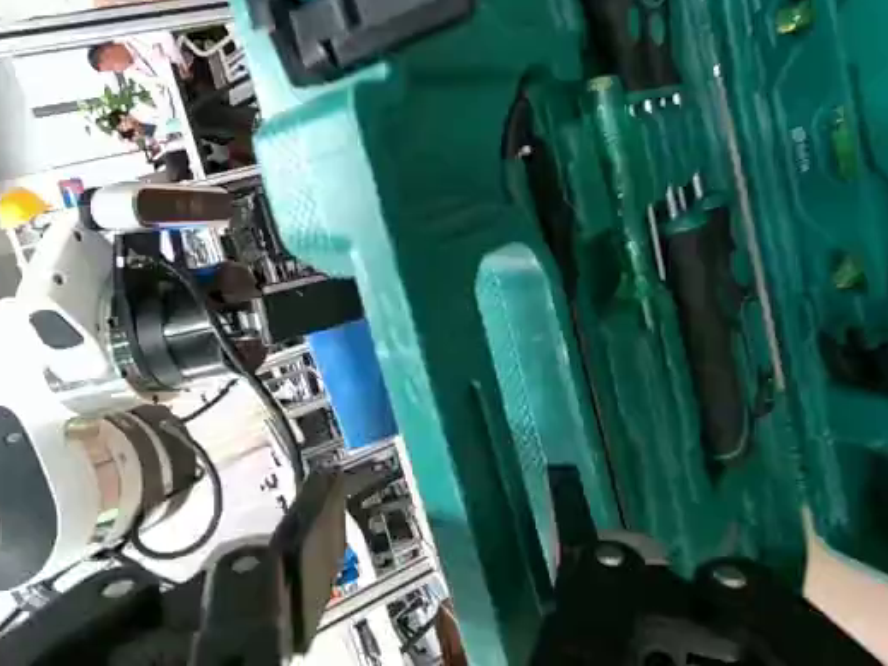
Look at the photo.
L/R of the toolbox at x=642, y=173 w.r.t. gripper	Right
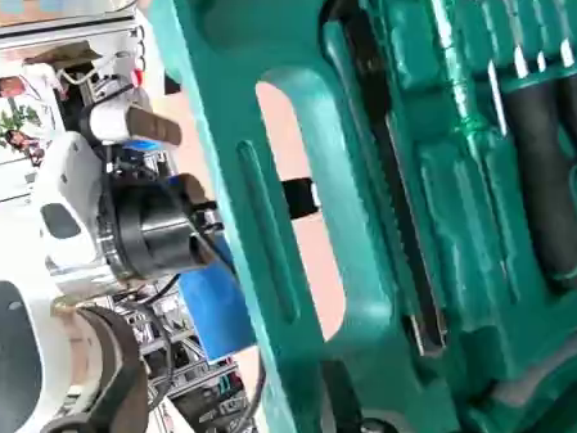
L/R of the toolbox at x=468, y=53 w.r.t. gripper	Right
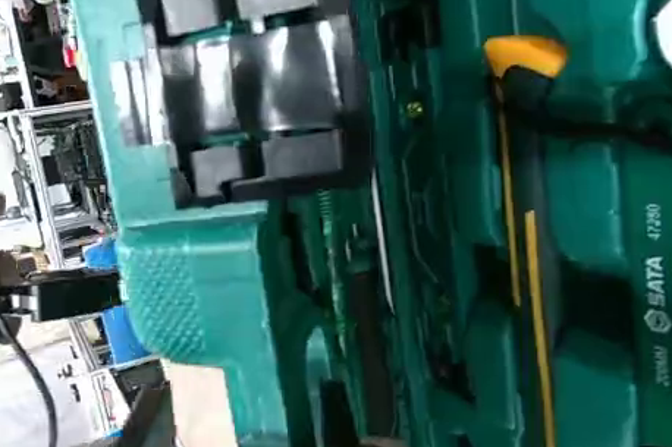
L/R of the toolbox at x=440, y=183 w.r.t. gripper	Right
